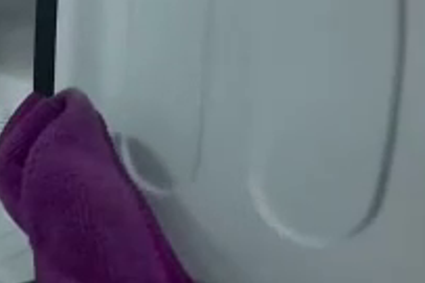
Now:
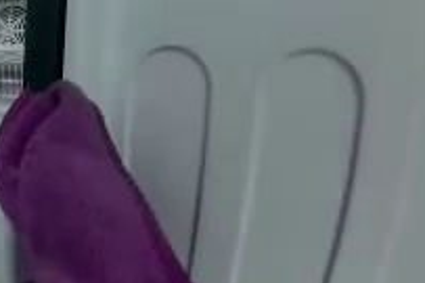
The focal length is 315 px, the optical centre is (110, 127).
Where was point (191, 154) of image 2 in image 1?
out of view
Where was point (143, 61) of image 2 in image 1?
hidden
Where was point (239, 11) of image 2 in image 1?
[209, 256]
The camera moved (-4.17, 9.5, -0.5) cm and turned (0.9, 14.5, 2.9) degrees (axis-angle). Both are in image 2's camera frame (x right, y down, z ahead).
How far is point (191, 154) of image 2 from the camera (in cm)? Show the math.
In image 1: out of view, so can't triangulate
Depth by eye ≈ 13.4 cm
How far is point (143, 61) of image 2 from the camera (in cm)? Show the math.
In image 1: hidden, so can't triangulate
Depth by eye ≈ 14.1 cm
